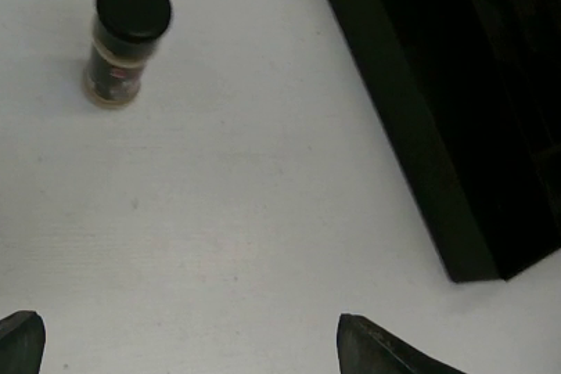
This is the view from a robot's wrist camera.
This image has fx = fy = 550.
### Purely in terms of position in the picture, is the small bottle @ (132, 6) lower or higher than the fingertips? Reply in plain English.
The small bottle @ (132, 6) is higher in the picture.

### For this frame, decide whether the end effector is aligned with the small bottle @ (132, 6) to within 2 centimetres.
no

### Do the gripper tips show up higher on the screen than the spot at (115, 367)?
Yes.

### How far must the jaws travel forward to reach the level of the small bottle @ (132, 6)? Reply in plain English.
Estimated 20.2 centimetres.

